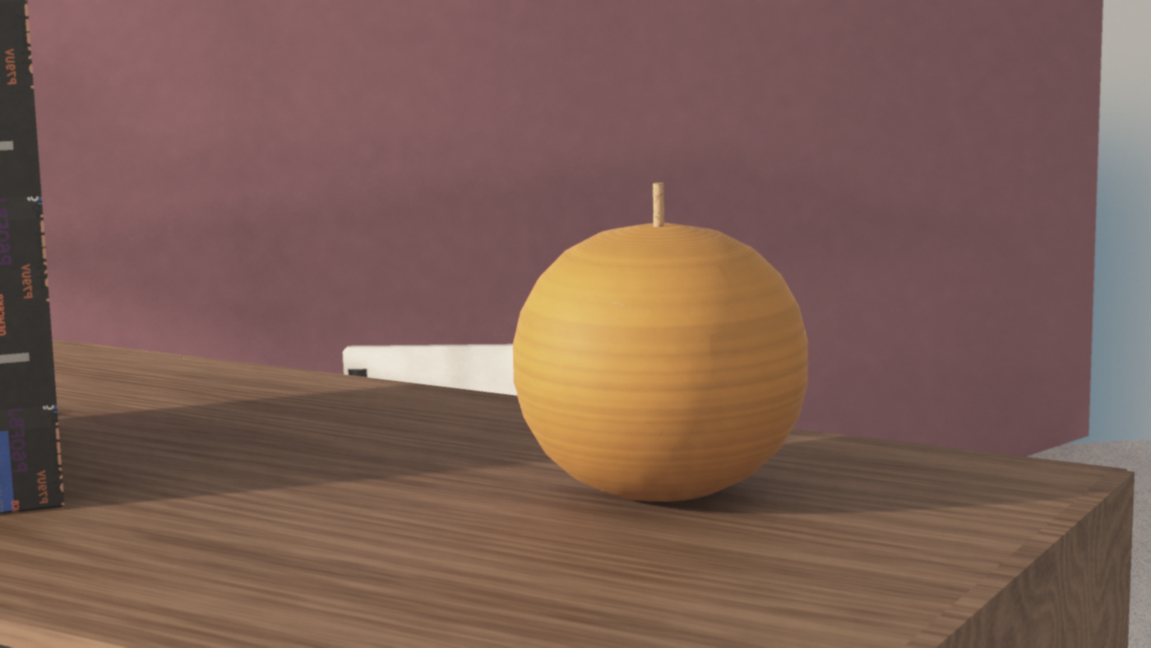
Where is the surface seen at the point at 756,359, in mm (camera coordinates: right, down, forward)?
(41, 8, 430)

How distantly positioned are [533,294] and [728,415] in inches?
2.24

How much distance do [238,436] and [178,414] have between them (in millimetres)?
35

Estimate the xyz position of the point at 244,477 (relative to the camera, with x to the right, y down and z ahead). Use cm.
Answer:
(-8.4, 3.9, 48.5)

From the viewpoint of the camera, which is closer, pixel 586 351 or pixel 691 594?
pixel 691 594

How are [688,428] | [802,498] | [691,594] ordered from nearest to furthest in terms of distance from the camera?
[691,594] < [688,428] < [802,498]

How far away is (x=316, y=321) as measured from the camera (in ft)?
11.867

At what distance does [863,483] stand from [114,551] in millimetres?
180

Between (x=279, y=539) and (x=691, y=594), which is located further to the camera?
(x=279, y=539)

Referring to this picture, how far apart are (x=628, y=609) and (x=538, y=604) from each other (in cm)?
1.9

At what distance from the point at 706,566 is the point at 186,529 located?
0.123 m

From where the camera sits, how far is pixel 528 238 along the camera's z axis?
12.974 ft

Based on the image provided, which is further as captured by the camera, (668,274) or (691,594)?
(668,274)

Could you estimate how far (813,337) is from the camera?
4.622 m

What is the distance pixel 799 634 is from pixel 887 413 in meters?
4.559

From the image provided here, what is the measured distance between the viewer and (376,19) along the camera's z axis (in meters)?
3.622

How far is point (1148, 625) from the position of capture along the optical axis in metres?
3.985

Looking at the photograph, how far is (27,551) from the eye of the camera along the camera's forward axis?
428 mm

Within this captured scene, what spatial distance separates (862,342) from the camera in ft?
15.598

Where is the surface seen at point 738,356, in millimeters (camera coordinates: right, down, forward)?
(37, 7, 427)

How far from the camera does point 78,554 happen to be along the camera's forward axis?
0.425 meters

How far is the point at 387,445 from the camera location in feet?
1.688

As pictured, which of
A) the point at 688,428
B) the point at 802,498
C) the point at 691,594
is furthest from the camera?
the point at 802,498
